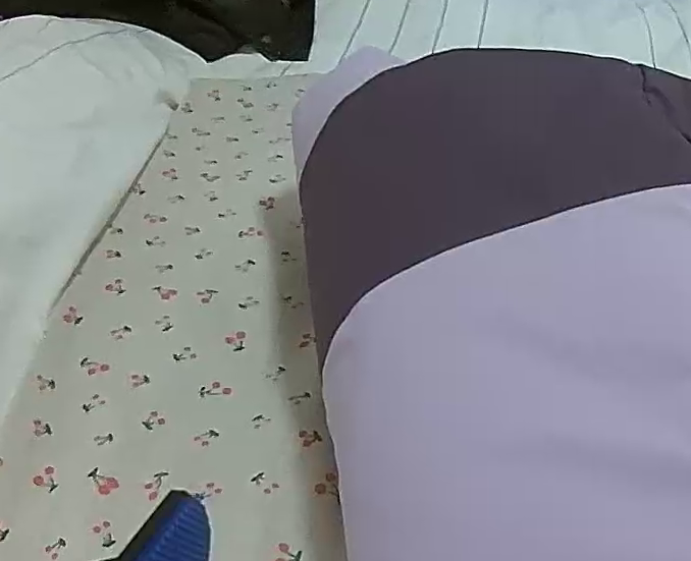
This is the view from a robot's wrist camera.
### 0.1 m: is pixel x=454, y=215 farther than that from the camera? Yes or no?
Yes

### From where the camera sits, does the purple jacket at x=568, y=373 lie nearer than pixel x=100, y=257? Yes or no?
Yes

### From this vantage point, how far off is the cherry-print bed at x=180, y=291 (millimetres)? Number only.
437

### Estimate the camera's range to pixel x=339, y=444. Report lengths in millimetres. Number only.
250

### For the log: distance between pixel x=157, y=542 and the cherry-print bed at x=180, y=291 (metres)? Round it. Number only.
0.35

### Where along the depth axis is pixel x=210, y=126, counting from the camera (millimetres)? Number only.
620

